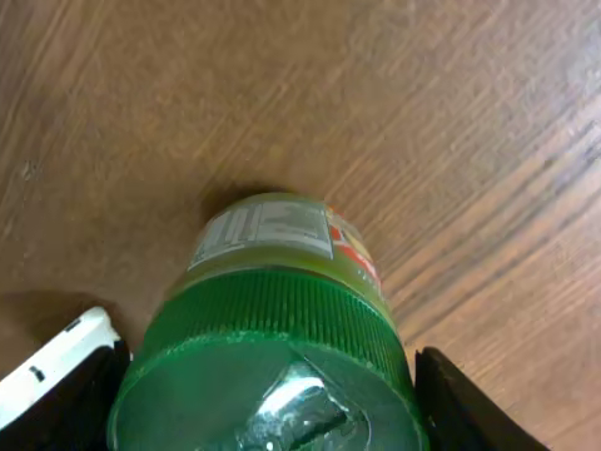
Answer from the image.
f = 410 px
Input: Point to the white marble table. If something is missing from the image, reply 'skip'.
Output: skip
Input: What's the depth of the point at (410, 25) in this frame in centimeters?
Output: around 13.7 centimeters
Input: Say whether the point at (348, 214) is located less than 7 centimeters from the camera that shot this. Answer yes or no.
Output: no
